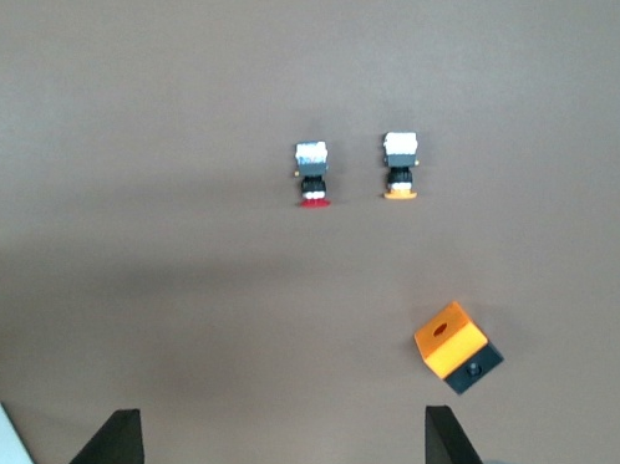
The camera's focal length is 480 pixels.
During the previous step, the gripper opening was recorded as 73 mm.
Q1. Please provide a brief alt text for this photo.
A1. Three small, colourful objects lie on a grey surface, with dark gripper fingers at the lower edge.

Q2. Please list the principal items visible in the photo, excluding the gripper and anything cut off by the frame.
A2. Two small parts with coloured ends, one orange and black block

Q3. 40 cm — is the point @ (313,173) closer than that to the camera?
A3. No.

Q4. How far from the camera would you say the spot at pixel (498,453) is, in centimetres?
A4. 66.1 cm.

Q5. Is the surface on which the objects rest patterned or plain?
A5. Plain

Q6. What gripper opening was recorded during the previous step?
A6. 73 mm

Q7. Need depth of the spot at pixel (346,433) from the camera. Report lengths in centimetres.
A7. 66.4 cm.

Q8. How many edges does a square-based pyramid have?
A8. Eight edges

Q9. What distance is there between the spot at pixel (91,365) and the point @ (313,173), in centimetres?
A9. 40.5 cm.

